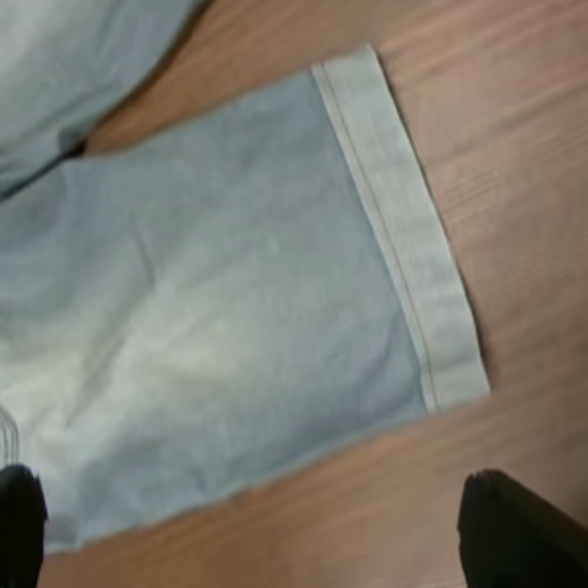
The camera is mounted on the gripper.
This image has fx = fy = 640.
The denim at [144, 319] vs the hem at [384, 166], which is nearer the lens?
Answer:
the hem
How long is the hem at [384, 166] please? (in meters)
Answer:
0.197 meters
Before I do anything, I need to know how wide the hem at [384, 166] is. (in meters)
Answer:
0.033 meters
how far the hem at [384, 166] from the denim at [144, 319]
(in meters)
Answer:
0.177 meters
